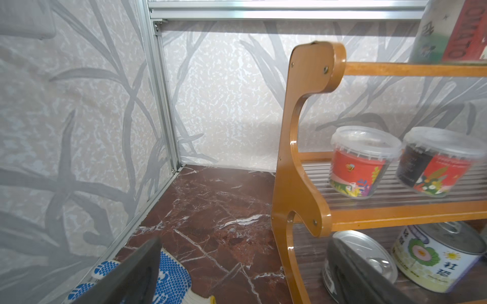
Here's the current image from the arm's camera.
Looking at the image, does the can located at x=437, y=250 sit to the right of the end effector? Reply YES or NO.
YES

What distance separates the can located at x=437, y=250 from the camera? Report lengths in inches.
Roughly 9 inches

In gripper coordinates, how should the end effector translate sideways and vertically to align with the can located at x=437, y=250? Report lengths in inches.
Right: 10 inches, down: 5 inches

